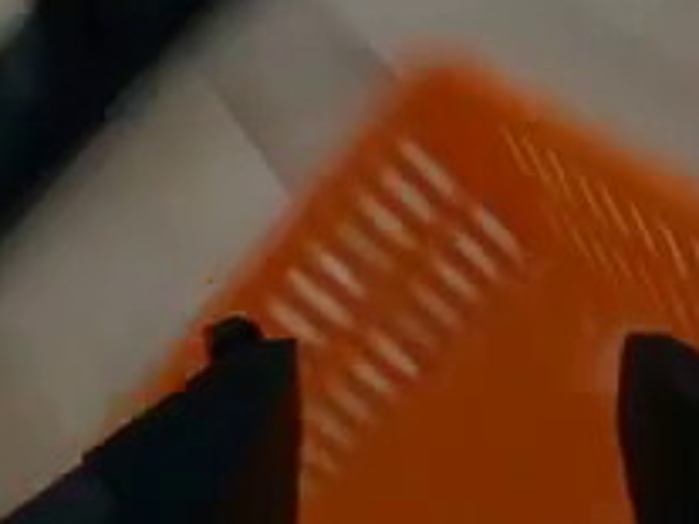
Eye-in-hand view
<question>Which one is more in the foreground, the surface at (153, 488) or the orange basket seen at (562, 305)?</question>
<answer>the surface at (153, 488)</answer>
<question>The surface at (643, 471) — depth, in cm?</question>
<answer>Around 10.0 centimeters.</answer>
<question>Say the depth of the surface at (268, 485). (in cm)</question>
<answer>Maybe 8.5 centimeters.</answer>
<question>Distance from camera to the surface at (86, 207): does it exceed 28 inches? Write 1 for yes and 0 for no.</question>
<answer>0</answer>
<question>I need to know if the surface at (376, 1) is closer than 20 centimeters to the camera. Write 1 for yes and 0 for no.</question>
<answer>0</answer>
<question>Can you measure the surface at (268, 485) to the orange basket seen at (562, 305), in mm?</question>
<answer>Best guess: 167 millimeters.</answer>
